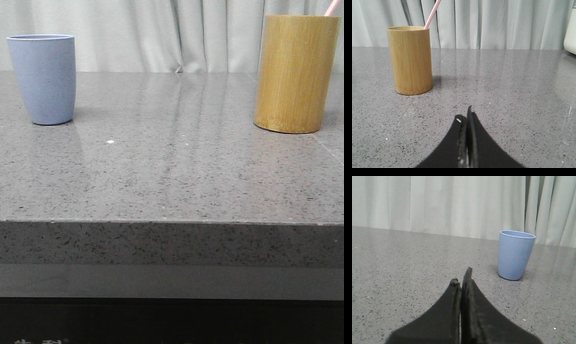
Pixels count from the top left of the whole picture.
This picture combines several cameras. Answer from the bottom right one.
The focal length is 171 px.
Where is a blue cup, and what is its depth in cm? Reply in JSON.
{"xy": [515, 254], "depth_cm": 37.2}
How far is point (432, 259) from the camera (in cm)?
48.3
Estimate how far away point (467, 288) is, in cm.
10.5
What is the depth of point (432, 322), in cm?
6.6
